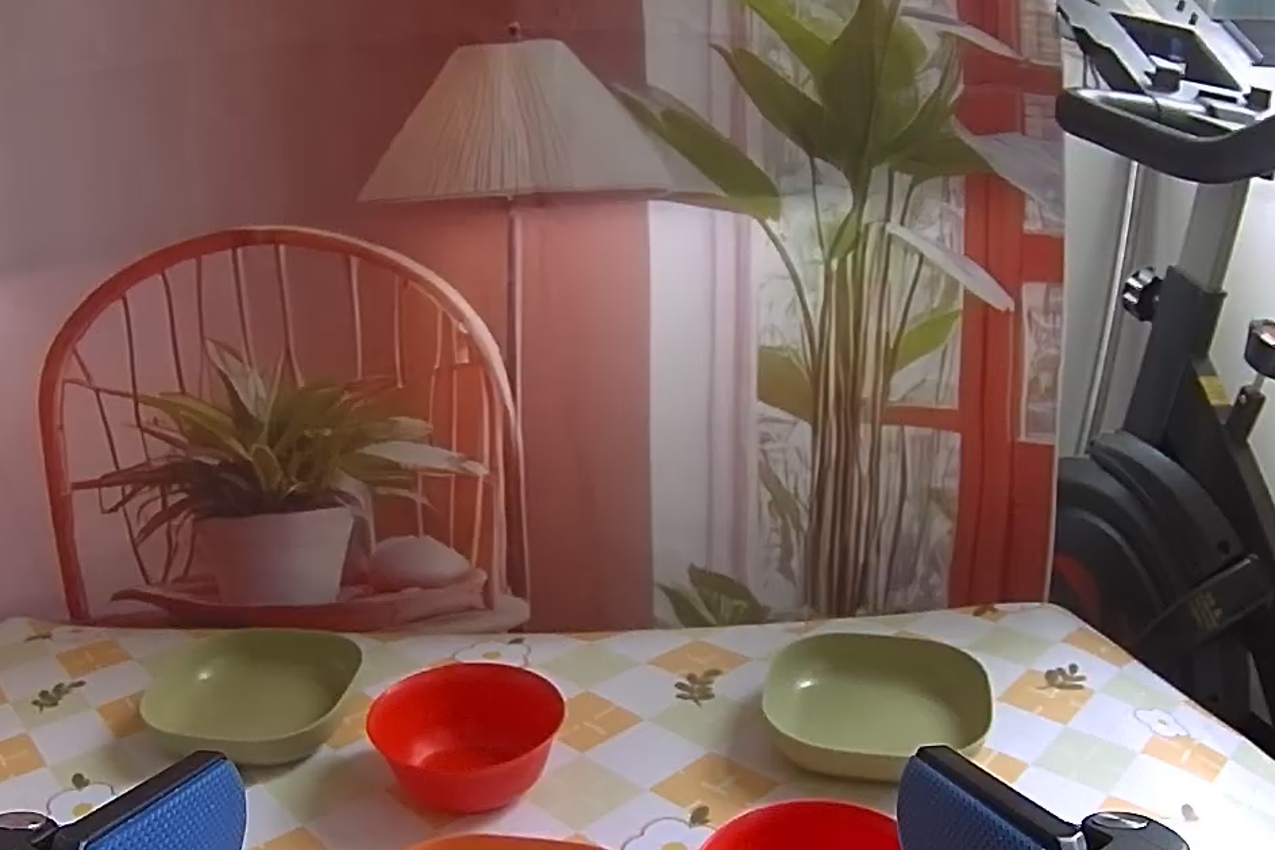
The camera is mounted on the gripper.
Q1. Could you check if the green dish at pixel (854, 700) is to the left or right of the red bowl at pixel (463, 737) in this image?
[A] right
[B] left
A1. A

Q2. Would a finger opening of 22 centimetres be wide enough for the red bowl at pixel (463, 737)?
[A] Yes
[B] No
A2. A

